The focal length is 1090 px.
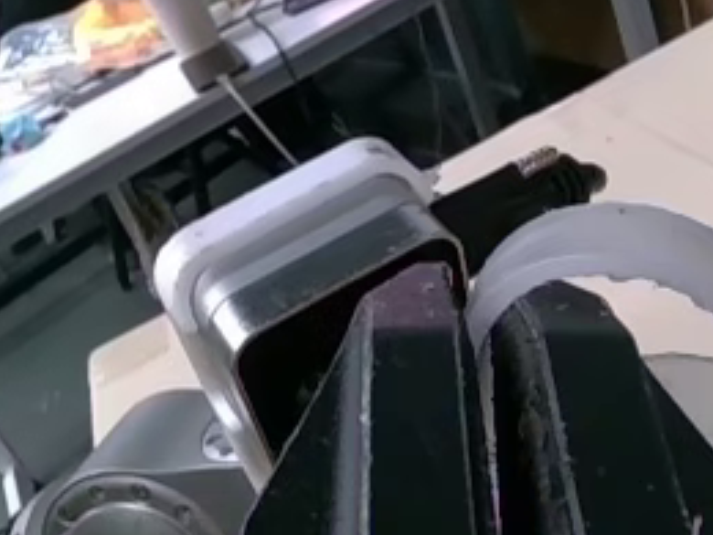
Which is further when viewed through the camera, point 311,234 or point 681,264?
point 311,234

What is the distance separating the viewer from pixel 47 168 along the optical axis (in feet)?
4.438

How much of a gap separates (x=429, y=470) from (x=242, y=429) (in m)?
0.103

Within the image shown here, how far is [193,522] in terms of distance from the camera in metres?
0.264

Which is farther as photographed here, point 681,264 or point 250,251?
point 250,251

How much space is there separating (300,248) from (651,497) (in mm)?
102

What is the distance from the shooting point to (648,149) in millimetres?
681

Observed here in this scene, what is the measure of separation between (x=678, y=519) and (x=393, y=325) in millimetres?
26

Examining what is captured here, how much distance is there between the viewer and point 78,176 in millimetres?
1310

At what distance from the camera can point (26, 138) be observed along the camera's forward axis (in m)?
1.461

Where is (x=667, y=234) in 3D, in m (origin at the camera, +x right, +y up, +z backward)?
(0.028, 0.003, -0.097)

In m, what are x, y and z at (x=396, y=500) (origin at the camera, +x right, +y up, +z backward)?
(0.002, -0.014, -0.065)

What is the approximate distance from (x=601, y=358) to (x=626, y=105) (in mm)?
696

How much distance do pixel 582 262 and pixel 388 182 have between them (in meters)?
0.073

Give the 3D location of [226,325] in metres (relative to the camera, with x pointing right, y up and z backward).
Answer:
(-0.018, -0.008, -0.155)

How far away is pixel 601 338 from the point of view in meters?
0.080

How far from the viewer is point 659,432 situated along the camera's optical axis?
0.233ft

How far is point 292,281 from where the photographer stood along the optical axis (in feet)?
0.518

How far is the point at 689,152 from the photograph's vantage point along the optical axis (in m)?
0.656
